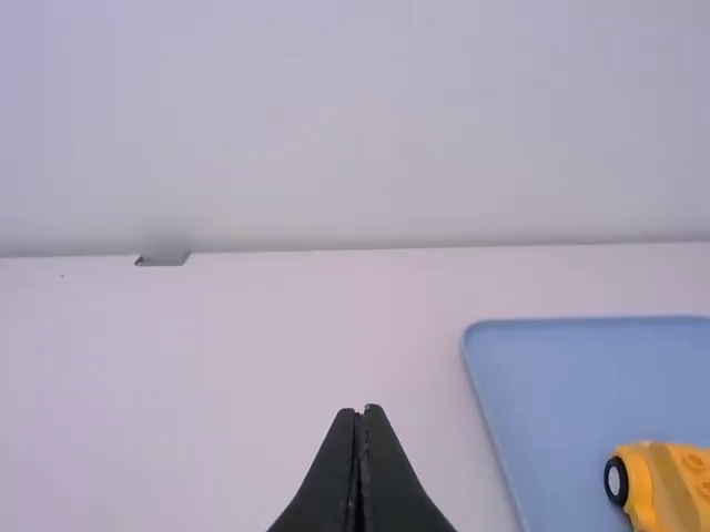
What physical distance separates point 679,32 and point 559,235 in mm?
258

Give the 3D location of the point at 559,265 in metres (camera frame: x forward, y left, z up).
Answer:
(0.541, -0.254, 0.007)

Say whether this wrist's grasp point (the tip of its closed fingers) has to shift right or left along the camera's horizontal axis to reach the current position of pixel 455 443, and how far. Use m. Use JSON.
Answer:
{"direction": "right", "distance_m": 0.073}

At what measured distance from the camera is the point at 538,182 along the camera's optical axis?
56.1 cm

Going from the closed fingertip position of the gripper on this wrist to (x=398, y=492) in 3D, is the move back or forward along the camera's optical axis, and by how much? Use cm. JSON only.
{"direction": "back", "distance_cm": 3.6}

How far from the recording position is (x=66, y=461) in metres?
0.310

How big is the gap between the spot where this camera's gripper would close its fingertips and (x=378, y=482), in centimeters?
3.3

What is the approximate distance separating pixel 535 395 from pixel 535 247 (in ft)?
0.915

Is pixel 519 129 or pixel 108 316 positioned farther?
pixel 519 129

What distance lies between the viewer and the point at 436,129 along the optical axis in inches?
20.67

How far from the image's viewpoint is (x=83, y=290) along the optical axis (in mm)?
503

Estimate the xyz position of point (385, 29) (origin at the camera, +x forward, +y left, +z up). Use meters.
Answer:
(0.469, -0.032, 0.263)

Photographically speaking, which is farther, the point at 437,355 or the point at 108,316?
the point at 108,316

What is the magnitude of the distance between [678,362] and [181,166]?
0.573 metres

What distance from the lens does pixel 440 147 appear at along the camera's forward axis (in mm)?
536

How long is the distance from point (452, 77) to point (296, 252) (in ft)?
0.933

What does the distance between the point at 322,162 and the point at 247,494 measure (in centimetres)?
38.5

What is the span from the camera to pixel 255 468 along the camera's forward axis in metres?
0.306

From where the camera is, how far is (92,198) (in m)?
0.565

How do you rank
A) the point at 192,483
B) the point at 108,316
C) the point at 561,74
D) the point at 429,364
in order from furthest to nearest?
the point at 561,74
the point at 108,316
the point at 429,364
the point at 192,483

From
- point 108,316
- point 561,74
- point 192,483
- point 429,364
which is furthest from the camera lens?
point 561,74

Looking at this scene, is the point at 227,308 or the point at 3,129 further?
the point at 3,129

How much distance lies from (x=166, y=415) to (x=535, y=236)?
19.71 inches

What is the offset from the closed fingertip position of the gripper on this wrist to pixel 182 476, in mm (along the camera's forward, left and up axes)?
(206, 122, -108)

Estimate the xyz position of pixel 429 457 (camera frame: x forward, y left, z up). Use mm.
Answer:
(312, -53, -134)

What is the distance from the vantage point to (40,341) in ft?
1.393

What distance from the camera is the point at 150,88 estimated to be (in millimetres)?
496
